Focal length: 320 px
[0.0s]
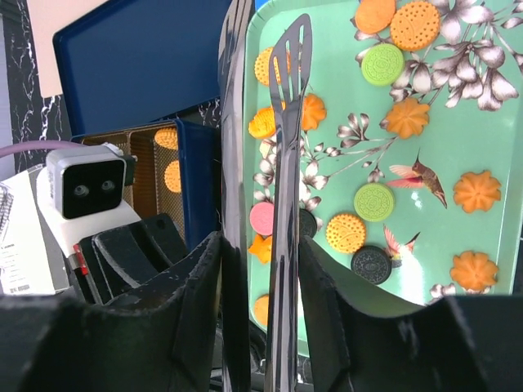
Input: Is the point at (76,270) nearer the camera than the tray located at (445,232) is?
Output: yes
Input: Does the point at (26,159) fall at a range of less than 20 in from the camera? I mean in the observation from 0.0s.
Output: no
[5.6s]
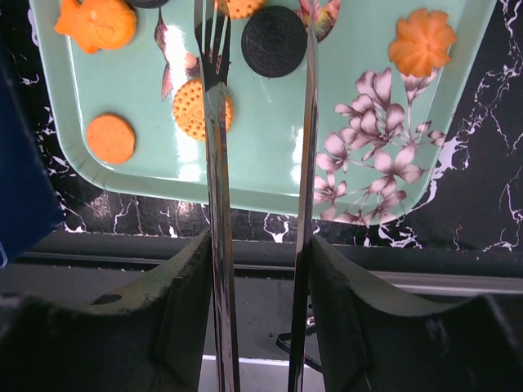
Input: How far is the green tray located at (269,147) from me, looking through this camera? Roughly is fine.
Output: 11 in
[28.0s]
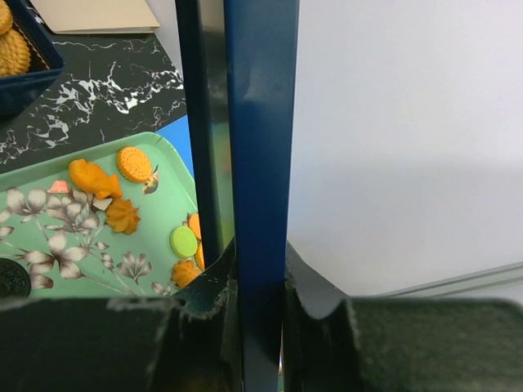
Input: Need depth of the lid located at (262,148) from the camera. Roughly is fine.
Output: 3 in
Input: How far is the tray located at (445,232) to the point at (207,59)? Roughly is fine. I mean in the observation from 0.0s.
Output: 15 in
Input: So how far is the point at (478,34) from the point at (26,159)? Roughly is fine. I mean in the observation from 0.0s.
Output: 31 in
